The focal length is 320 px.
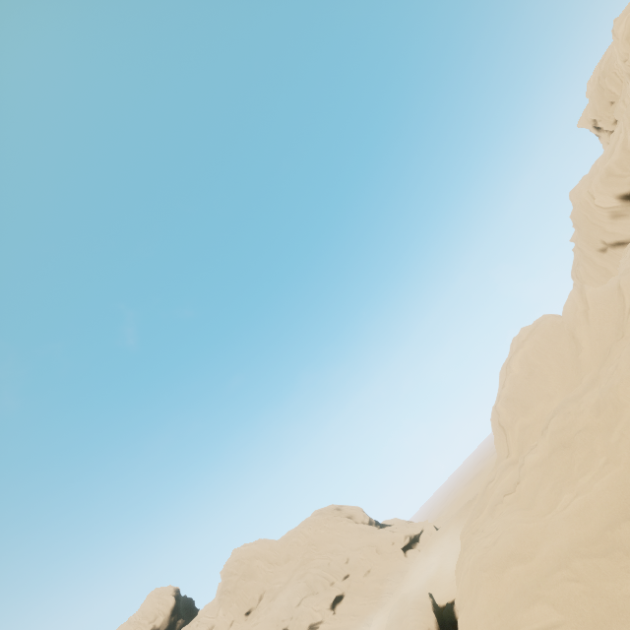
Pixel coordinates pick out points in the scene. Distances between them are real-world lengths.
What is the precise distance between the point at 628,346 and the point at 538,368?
16.3 feet

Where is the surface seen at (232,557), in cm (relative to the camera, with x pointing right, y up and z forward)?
(-1856, -5479, 7112)

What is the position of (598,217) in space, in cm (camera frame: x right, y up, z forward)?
(2333, 807, 2597)

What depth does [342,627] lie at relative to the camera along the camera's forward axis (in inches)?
1890

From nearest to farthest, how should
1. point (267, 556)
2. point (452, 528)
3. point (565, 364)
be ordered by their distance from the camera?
point (565, 364) < point (452, 528) < point (267, 556)

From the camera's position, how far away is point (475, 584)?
13.3 m

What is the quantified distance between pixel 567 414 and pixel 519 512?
4.93m

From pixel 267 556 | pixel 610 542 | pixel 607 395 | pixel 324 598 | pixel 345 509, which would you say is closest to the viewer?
pixel 610 542

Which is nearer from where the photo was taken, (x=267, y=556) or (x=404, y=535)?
(x=404, y=535)

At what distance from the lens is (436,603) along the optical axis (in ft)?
112

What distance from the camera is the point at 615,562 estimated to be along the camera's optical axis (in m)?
10.4

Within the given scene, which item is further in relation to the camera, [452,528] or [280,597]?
[280,597]

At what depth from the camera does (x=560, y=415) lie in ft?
48.3

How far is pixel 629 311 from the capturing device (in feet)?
45.7

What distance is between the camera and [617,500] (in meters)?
11.3

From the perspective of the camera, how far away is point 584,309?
15727mm

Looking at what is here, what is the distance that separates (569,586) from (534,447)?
611 centimetres

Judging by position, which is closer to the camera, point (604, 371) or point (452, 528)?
point (604, 371)

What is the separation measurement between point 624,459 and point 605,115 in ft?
119

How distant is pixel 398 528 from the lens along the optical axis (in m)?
60.1

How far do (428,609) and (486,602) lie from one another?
89.2ft

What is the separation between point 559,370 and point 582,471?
539 centimetres

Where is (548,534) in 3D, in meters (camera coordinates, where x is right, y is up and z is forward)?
(9.19, -8.61, 12.38)
